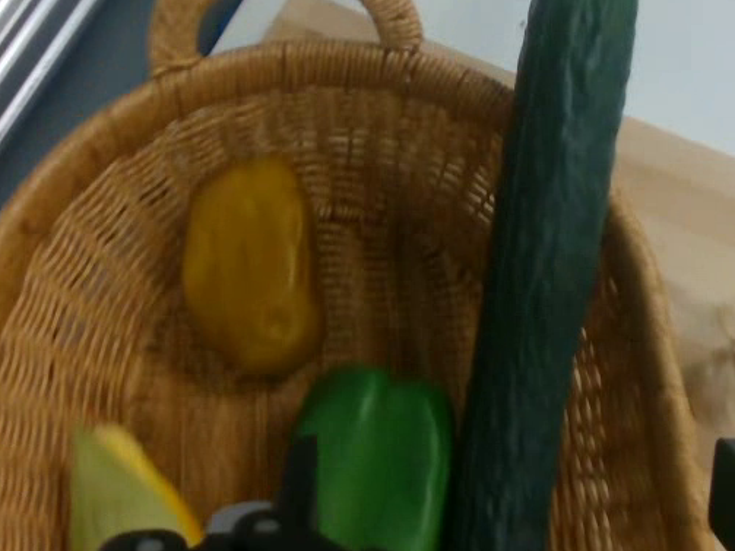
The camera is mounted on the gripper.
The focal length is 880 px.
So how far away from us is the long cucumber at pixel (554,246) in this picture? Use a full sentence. As far as I can tell, the long cucumber at pixel (554,246) is 11.6 inches from the camera.
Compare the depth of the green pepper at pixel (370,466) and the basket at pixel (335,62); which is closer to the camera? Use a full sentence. Of the two, the green pepper at pixel (370,466) and the basket at pixel (335,62), the one nearest the camera is the green pepper.
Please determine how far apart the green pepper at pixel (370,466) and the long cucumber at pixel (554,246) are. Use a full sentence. The long cucumber at pixel (554,246) lies at a distance from the green pepper at pixel (370,466) of about 3.9 inches.
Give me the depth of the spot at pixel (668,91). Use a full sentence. The camera is separated from the spot at pixel (668,91) by 17.1 inches.
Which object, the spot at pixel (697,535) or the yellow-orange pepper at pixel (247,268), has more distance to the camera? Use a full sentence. Between the spot at pixel (697,535) and the yellow-orange pepper at pixel (247,268), the greater distance from the camera belongs to the yellow-orange pepper at pixel (247,268).
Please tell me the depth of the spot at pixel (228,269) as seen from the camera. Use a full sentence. The depth at the spot at pixel (228,269) is 13.8 inches.
